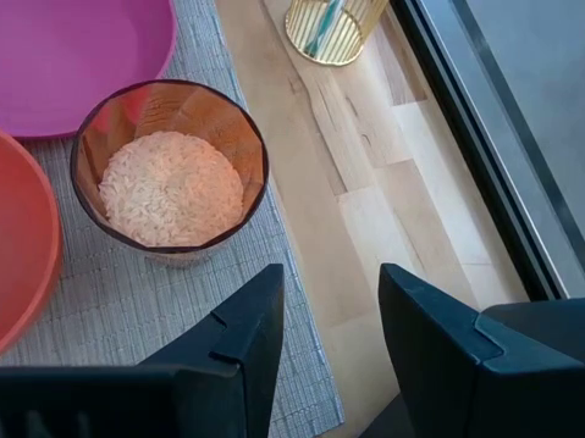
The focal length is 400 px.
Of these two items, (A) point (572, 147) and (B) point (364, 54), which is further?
(A) point (572, 147)

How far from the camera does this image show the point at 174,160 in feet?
0.739

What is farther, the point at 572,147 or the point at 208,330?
the point at 572,147

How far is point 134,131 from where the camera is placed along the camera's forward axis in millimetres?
217

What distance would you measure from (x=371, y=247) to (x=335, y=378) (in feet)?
0.345

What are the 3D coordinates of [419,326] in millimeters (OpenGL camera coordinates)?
(26, -22, -79)

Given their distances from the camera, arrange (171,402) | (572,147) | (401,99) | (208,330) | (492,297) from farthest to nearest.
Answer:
(572,147)
(401,99)
(492,297)
(208,330)
(171,402)

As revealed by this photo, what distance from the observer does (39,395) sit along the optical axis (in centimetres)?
3.3

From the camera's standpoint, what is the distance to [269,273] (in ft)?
0.320

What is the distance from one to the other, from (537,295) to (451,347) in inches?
12.55

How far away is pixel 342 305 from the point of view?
299 mm

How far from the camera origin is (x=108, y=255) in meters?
0.279

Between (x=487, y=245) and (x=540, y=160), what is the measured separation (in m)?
1.385

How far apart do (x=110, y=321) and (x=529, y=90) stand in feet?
5.930

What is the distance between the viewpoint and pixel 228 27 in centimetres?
36.2

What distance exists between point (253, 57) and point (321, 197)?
0.469 feet

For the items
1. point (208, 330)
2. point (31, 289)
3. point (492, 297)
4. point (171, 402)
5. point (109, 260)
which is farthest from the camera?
point (492, 297)

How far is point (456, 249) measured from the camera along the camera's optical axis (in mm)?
333

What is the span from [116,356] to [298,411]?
0.413 feet

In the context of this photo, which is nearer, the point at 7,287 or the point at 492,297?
the point at 7,287

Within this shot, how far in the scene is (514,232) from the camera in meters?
0.333

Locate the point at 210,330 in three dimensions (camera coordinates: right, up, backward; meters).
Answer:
(-0.014, -0.019, -0.068)

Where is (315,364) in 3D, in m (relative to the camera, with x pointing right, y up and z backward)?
(0.017, -0.104, -0.281)
